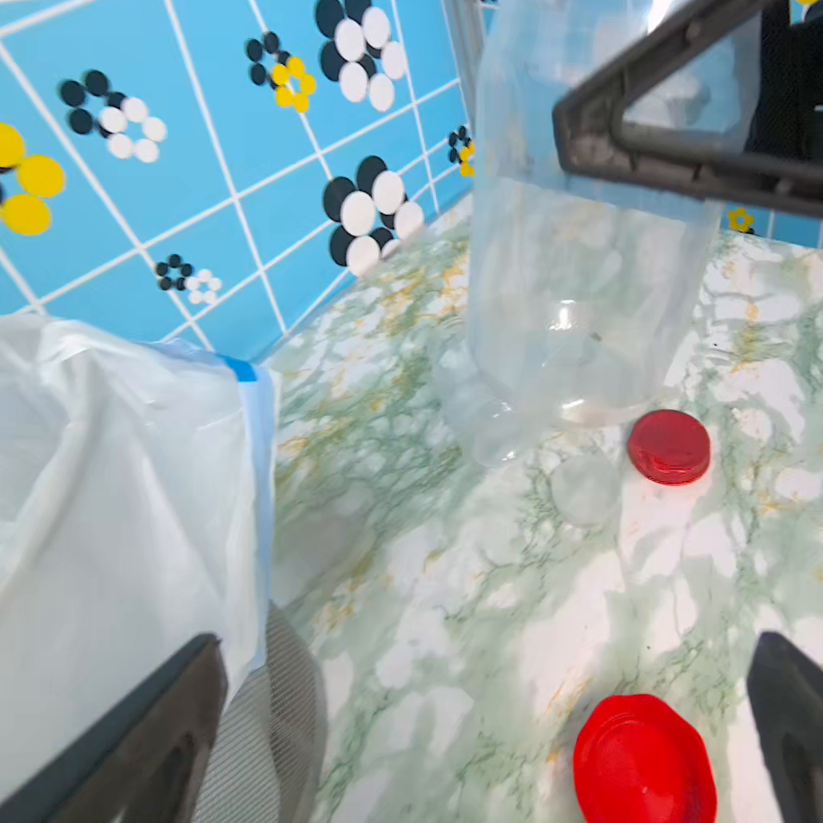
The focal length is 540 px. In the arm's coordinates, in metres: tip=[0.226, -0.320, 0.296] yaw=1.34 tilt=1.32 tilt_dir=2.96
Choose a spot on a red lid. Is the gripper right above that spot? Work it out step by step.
Red lid: at (646, 778)
Going straight down, the gripper lands: below the picture
Gap right in the picture ≈ 0.045 m
Gap up in the picture ≈ 0.041 m
Picture right, in the arm's axes = (cos(yaw), sin(yaw)) = (cos(1.34), sin(1.34)) = (0.229, 0.973)
Picture up, in the arm's axes = (-sin(yaw), cos(yaw)) = (-0.973, 0.229)
Move = gap right × picture right + gap up × picture up = 0.045 × (0.229, 0.973) + 0.041 × (-0.973, 0.229) = (-0.030, 0.053) m
Goal = tip + move = (0.226, -0.320) + (-0.030, 0.053) = (0.196, -0.267) m
Distance to move = √((-0.030)² + 0.053²) = 0.061 m
Lined up (within 0.02 m)? 0.061 ≥ 0.02, so no
